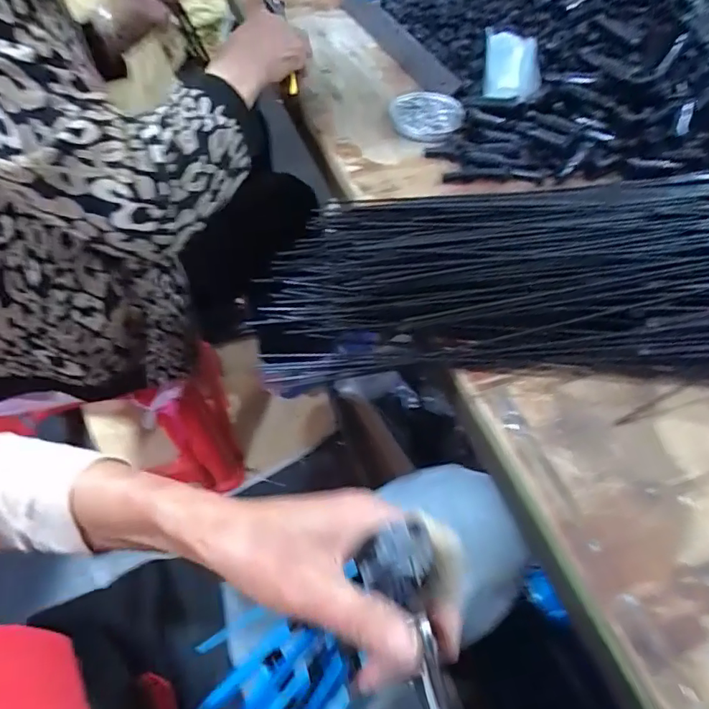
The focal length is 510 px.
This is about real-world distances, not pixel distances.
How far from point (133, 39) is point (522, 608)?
1.134 m

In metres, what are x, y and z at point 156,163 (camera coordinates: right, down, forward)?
(-0.166, -0.161, 0.428)

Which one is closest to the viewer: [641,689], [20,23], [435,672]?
[435,672]

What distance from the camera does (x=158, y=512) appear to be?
0.272 meters

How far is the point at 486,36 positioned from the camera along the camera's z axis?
26.80 inches

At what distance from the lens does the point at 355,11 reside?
81.6 cm

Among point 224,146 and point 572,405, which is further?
point 224,146

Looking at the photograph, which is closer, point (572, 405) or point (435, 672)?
point (435, 672)

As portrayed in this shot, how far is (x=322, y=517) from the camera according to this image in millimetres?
252

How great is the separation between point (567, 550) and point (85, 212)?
1.474 feet

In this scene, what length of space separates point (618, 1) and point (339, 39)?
0.373 metres

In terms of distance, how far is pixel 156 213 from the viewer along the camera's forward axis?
432mm

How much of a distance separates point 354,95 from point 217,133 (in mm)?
293

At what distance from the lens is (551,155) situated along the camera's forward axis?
0.574 meters

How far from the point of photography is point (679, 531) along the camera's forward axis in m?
0.353

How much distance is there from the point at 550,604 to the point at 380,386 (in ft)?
1.645

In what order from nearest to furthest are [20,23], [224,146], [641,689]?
[641,689]
[20,23]
[224,146]

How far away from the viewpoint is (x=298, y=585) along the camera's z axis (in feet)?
0.764

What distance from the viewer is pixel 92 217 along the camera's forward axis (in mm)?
419

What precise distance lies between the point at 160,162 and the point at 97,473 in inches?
10.46

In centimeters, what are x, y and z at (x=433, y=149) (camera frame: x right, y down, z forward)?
(9.3, -24.0, 59.5)

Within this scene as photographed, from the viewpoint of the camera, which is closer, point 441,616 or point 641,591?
point 441,616

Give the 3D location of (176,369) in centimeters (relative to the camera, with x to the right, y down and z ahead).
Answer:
(-26.4, 2.3, 75.5)
